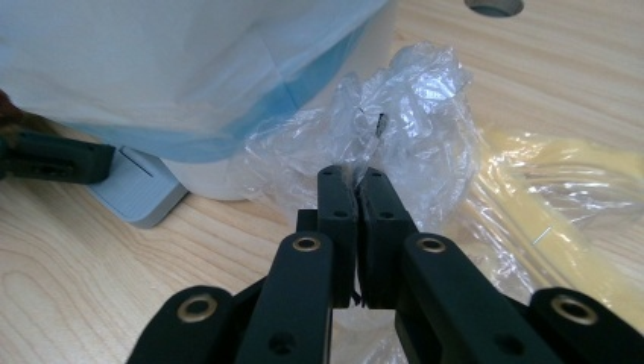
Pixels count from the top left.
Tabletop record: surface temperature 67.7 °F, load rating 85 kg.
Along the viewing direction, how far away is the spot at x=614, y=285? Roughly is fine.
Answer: Looks like 14 cm.
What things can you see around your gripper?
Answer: Crumpled clear plastic, a yellow item in clear wrapping, a large white and blue object, a grey piece, a wooden tabletop
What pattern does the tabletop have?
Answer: The tabletop has a light wood-grain pattern.
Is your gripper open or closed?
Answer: Your gripper is closed, or very nearly so, with its two fingertips together.
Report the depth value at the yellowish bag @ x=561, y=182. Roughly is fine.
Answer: I'd estimate 17 cm.
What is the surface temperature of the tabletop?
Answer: The tabletop's surface temperature is 67.7 °F.
